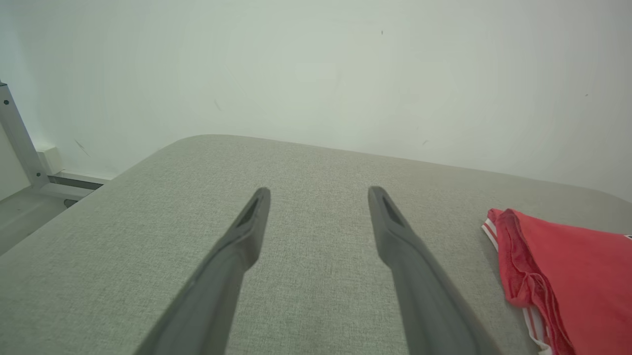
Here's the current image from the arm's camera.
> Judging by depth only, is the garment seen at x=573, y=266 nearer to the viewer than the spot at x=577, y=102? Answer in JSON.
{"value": true}
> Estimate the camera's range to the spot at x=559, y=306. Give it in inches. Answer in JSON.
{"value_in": 7.6}
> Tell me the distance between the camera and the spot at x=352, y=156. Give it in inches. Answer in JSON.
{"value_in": 18.3}
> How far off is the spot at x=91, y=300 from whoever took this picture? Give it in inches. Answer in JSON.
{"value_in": 7.4}
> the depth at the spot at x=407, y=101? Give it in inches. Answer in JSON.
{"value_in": 24.1}
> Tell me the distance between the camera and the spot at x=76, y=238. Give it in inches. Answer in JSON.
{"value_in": 9.4}
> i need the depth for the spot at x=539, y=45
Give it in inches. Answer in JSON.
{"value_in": 20.9}
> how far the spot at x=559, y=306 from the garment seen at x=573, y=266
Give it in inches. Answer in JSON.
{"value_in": 2.3}
